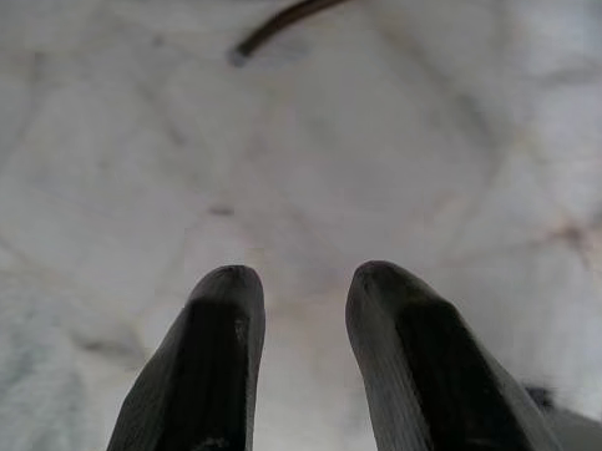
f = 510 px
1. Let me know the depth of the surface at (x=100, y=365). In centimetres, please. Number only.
70.0
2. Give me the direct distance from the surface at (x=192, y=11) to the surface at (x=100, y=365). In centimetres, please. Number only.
57.5
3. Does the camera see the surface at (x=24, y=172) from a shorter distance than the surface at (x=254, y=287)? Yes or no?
no
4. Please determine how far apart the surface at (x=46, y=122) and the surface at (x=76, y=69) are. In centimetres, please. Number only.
10.0
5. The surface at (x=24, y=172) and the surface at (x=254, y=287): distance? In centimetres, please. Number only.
83.6
